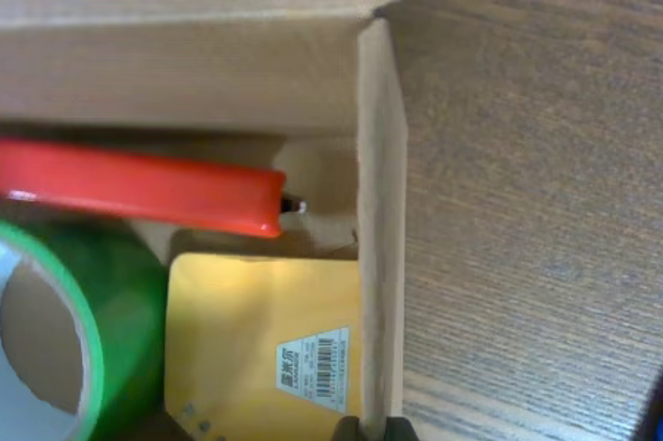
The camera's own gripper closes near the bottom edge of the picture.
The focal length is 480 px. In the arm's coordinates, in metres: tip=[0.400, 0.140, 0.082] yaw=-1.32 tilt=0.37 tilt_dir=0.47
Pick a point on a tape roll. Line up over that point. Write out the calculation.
Tape roll: at (38, 302)
Where the gripper would land: (397, 336)
Gap right in the image ≈ -0.145 m
Gap up in the image ≈ 0.011 m
Image right, in the arm's axes = (cos(yaw), sin(yaw)) = (cos(-1.32), sin(-1.32)) = (0.248, -0.969)
Image up, in the arm's axes = (-sin(yaw), cos(yaw)) = (0.969, 0.248)
Move = gap right × image right + gap up × image up = -0.145 × (0.248, -0.969) + 0.011 × (0.969, 0.248) = (-0.025, 0.143) m
New position = tip + move = (0.400, 0.140) + (-0.025, 0.143) = (0.375, 0.283) m
Length of the move = √((-0.025)² + 0.143²) = 0.145 m
Lined up to begin with (within 0.02 m)? 0.145 ≥ 0.02, so no
